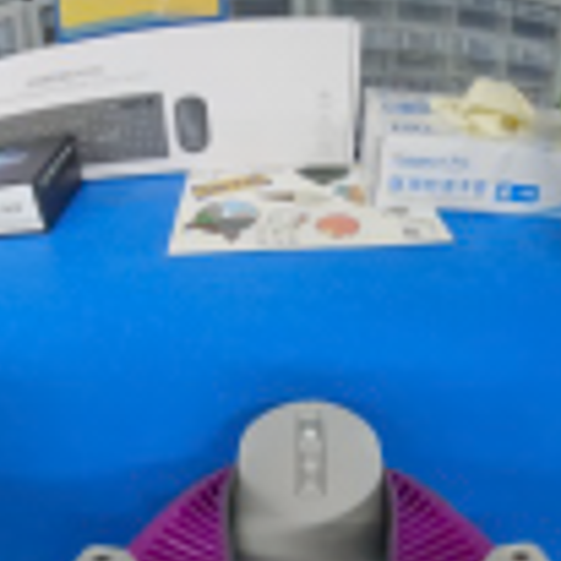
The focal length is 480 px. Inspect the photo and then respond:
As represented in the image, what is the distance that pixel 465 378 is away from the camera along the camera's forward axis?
0.782ft

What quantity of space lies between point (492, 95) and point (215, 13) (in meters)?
0.233

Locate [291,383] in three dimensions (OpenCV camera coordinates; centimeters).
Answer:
(0.5, 5.3, 24.2)

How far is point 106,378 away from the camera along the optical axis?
24.6cm

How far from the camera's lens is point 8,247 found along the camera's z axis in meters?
0.354

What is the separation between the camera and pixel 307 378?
0.801ft

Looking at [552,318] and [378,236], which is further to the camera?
[378,236]

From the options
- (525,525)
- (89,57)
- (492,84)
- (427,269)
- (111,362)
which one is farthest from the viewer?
(89,57)

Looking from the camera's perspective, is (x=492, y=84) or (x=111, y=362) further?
(x=492, y=84)

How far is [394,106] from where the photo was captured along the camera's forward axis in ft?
1.232

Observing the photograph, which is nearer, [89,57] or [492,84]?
[492,84]

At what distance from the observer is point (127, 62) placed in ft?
1.198

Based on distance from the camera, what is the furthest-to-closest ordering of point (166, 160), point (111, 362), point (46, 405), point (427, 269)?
point (166, 160), point (427, 269), point (111, 362), point (46, 405)

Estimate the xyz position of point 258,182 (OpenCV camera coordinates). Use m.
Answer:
(-0.019, -0.086, 0.412)

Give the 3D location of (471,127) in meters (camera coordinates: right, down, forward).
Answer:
(0.149, -0.121, 0.341)

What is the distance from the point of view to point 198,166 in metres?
0.430

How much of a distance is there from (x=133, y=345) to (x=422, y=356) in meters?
0.164

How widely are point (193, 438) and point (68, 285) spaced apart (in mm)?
160

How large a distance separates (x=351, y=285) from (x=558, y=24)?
38.1 cm

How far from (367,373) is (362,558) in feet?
0.424

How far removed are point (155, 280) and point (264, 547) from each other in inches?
8.72

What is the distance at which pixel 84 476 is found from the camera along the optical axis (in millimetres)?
199

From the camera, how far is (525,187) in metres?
0.350
